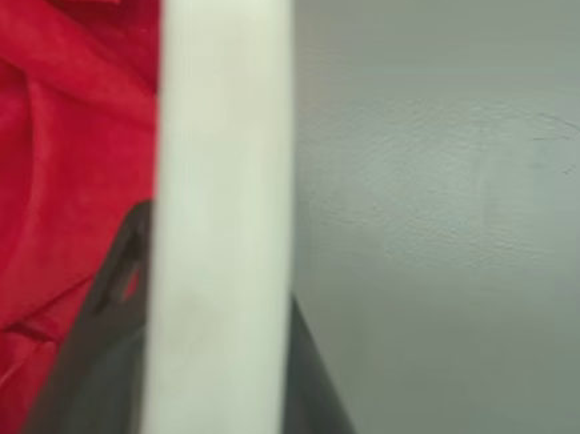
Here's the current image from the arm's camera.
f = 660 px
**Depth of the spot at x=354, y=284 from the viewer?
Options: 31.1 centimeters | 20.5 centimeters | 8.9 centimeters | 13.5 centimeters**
20.5 centimeters

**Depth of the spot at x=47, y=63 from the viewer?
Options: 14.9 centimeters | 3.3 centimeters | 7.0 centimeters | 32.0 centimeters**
14.9 centimeters

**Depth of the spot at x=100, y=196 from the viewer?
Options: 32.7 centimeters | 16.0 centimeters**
16.0 centimeters

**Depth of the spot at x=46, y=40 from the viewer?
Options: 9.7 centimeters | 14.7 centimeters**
14.7 centimeters

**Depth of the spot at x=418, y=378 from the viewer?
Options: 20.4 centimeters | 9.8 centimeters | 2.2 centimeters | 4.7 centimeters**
20.4 centimeters

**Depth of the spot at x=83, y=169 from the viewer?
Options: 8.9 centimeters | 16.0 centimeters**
16.0 centimeters

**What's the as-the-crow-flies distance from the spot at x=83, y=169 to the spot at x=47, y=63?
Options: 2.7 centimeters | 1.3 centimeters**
2.7 centimeters

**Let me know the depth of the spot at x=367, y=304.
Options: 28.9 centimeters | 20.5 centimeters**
20.5 centimeters

